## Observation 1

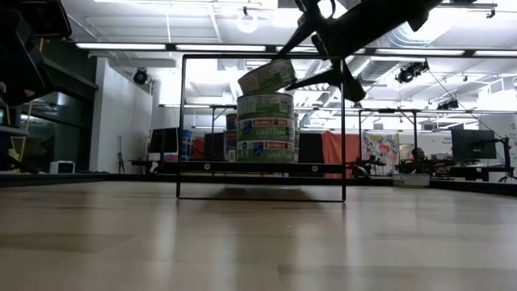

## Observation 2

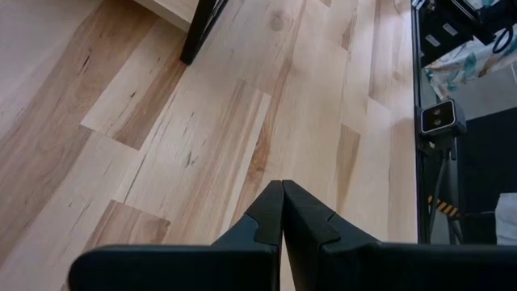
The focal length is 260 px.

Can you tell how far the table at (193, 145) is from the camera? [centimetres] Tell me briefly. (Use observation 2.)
Looks like 21.5 cm.

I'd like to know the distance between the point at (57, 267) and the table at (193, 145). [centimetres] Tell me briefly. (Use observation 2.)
Close to 11.6 cm.

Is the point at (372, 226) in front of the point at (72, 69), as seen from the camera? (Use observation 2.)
No.

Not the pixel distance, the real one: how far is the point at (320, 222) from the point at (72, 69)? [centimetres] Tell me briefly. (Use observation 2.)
About 21.3 cm, straight-line.

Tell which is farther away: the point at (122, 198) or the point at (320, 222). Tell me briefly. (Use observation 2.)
the point at (122, 198)

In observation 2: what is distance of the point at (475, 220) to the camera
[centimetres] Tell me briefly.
It's roughly 163.8 cm from the lens.

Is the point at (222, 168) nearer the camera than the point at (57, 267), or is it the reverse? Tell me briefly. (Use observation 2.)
Closer: the point at (57, 267)

